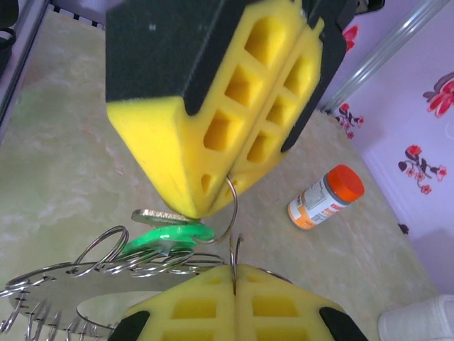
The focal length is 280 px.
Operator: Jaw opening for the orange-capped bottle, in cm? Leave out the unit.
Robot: 4.9
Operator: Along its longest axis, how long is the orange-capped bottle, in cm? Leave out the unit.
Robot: 11.5
